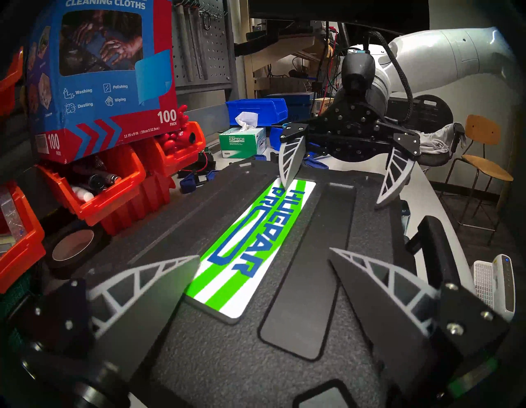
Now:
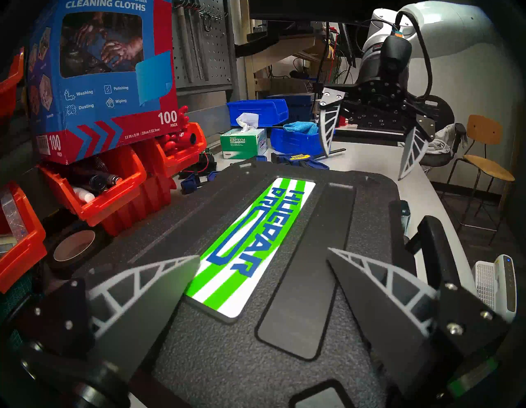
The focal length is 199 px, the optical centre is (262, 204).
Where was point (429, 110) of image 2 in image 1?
[428, 111]
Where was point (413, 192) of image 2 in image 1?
[412, 192]
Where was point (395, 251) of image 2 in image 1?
[396, 251]
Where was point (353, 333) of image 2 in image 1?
[356, 333]
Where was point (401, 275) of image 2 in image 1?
[402, 274]
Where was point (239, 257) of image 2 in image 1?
[240, 257]
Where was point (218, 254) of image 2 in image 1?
[219, 254]
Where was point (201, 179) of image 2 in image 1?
[200, 179]
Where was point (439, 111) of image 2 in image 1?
[438, 111]
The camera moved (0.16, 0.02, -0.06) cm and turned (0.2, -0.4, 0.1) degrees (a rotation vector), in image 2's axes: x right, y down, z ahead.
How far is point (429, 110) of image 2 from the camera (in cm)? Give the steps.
In image 1: (428, 111)
Lens distortion: too large to triangulate
Depth by eye ≈ 144.8 cm
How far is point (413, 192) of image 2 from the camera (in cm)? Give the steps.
In image 1: (412, 192)
Lens distortion: too large to triangulate
Depth by eye ≈ 39.2 cm
